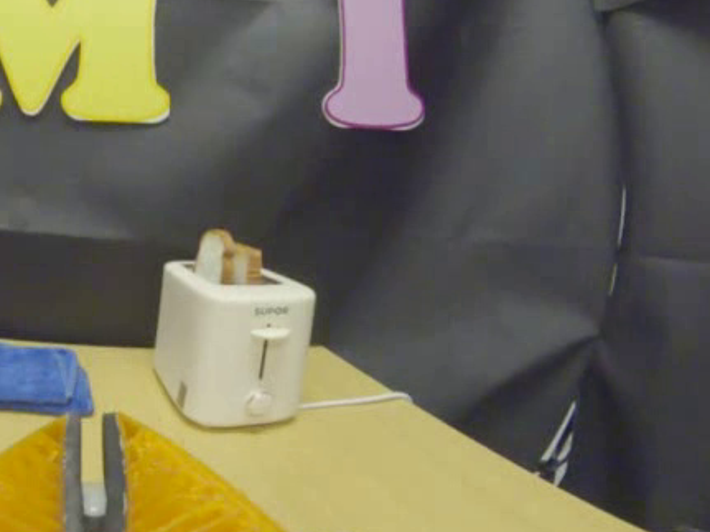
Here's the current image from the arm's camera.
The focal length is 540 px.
which of the point at column 280, row 381 and the point at column 318, row 496 does the camera see from farther away
Answer:
the point at column 280, row 381
which of the toaster located at column 234, row 345 and the point at column 448, row 33 does the camera see from farther away
Answer:
the point at column 448, row 33
which of the point at column 241, row 518 and the point at column 483, row 373 does the camera see from farther away
Answer:
the point at column 483, row 373
which of the point at column 478, row 320 and the point at column 195, row 81 does the camera see from farther away
Answer:
the point at column 478, row 320
need distance the point at column 478, row 320 to the toaster located at column 234, row 345
(in centimeters)
Answer:
46.1 centimeters
Using depth, how far is the point at column 195, row 81 from the point at column 241, row 518, in centimeters?
Answer:
68.6 centimeters
